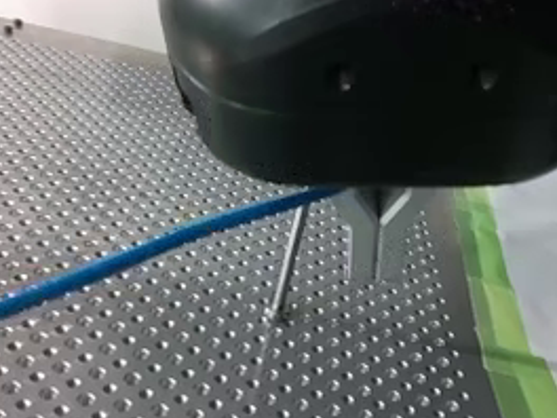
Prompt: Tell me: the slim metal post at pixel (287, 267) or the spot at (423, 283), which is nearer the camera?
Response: The slim metal post at pixel (287, 267).

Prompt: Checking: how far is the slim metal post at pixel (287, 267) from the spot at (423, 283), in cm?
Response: 14.4 cm.

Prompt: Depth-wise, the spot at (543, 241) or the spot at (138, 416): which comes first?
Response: The spot at (138, 416).

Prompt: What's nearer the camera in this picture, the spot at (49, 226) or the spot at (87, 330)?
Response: The spot at (87, 330).

